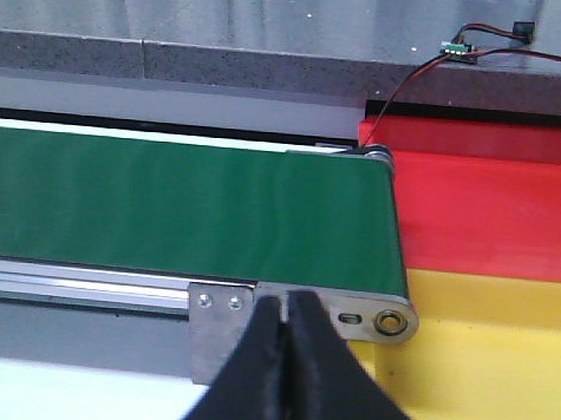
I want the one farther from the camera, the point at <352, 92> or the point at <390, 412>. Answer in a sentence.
As for the point at <352, 92> and the point at <390, 412>, the farther away is the point at <352, 92>.

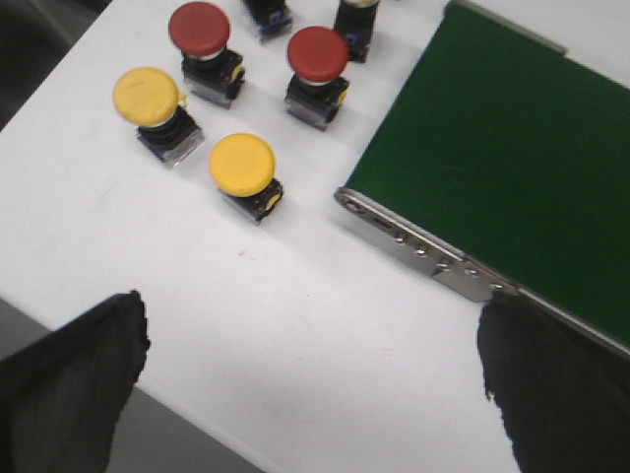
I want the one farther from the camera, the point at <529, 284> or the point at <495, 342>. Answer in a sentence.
As for the point at <529, 284> and the point at <495, 342>, the farther away is the point at <529, 284>.

